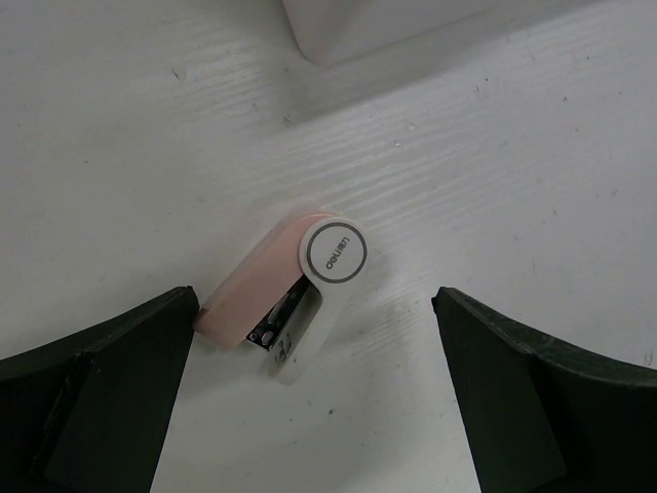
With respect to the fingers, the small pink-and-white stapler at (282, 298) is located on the left.
